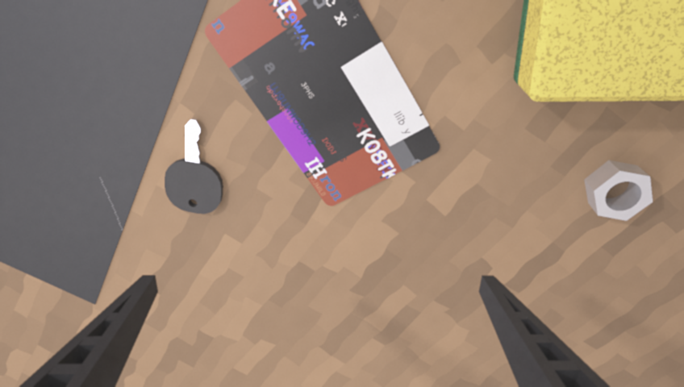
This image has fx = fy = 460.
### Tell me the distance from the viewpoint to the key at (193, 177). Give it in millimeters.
195mm

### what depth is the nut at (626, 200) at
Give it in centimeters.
17.8cm

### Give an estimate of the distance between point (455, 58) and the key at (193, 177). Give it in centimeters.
11.6cm

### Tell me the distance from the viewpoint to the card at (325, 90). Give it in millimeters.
174mm

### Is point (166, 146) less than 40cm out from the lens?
yep

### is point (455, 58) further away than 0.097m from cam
yep

